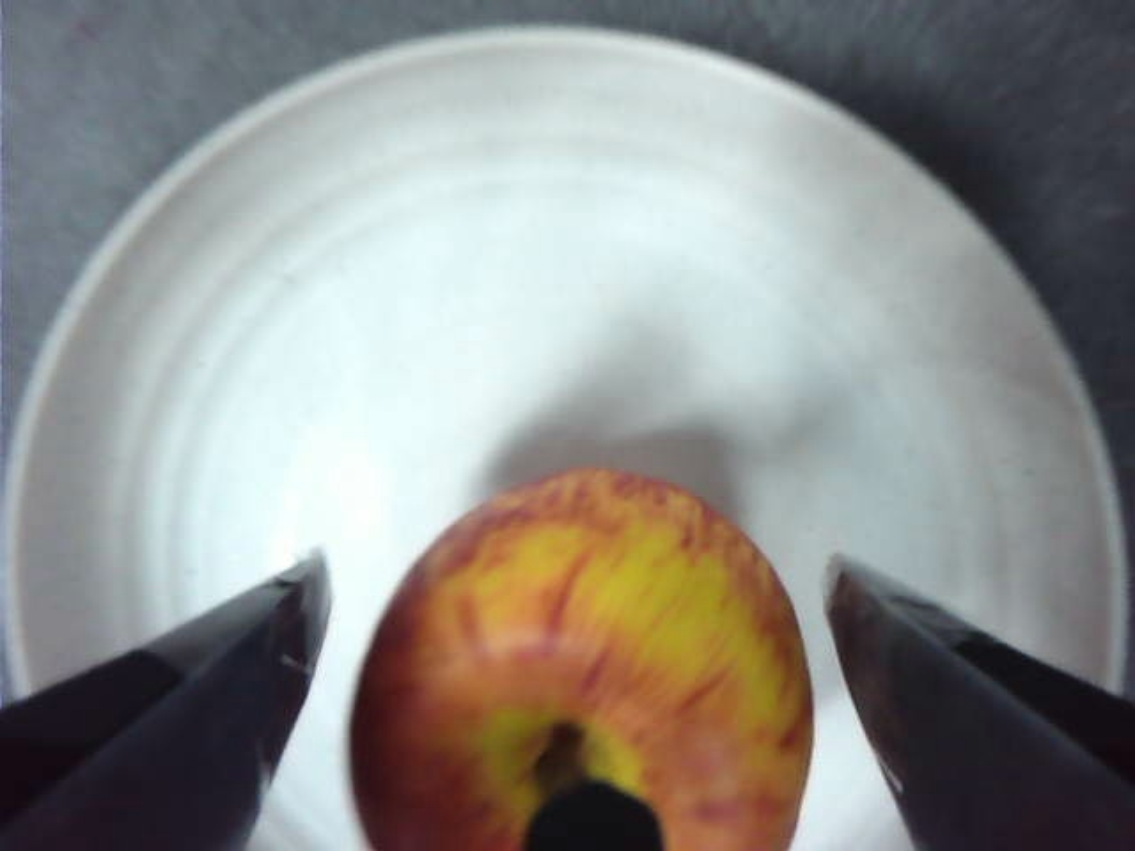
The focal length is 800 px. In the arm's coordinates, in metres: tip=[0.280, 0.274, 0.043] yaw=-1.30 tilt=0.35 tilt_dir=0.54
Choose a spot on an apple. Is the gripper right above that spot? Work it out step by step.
Apple: pixel (586, 681)
Spot straight below the gripper: (581, 577)
Gap right in the picture ≈ 0.004 m
Gap up in the picture ≈ -0.003 m
Picture right, in the arm's axes = (cos(yaw), sin(yaw)) = (cos(-1.30), sin(-1.30)) = (0.267, -0.964)
Picture up, in the arm's axes = (-sin(yaw), cos(yaw)) = (0.964, 0.267)
Move = gap right × picture right + gap up × picture up = 0.004 × (0.267, -0.964) + (-0.003) × (0.964, 0.267) = (-0.002, -0.005) m
New position = tip + move = (0.280, 0.274) + (-0.002, -0.005) = (0.278, 0.269) m
Distance to move = √((-0.002)² + (-0.005)²) = 0.005 m
Lined up (within 0.02 m)? 0.005 < 0.02, so yes
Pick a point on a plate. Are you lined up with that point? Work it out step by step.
Plate: pixel (534, 266)
Spot straight below the gripper: (581, 577)
Gap right in the picture ≈ -0.012 m
Gap up in the picture ≈ 0.056 m
Picture right, in the arm's axes = (cos(yaw), sin(yaw)) = (cos(-1.30), sin(-1.30)) = (0.267, -0.964)
Picture up, in the arm's axes = (-sin(yaw), cos(yaw)) = (0.964, 0.267)
Move = gap right × picture right + gap up × picture up = -0.012 × (0.267, -0.964) + 0.056 × (0.964, 0.267) = (0.051, 0.027) m
New position = tip + move = (0.280, 0.274) + (0.051, 0.027) = (0.331, 0.301) m
Distance to move = √(0.051² + 0.027²) = 0.058 m
Lined up (within 0.02 m)? 0.058 ≥ 0.02, so no
